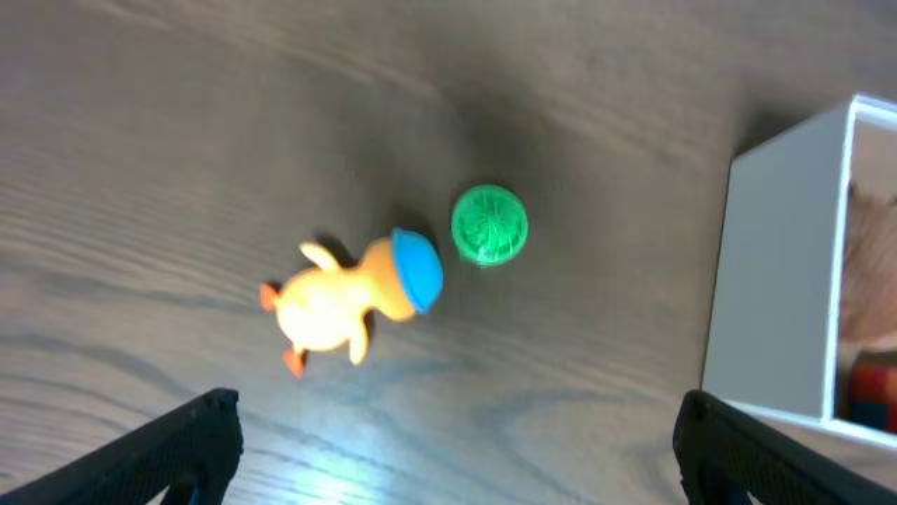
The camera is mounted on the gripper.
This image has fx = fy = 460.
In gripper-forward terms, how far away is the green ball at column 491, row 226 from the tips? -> Roughly 209 mm.
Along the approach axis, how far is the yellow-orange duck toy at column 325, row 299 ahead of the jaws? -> Roughly 156 mm.
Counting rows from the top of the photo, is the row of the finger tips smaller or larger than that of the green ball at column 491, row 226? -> Larger.
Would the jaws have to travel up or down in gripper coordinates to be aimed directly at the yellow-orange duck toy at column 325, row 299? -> Down.
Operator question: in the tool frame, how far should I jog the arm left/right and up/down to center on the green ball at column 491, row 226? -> Right: 27 mm / down: 45 mm.
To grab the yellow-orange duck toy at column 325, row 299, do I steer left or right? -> Left.
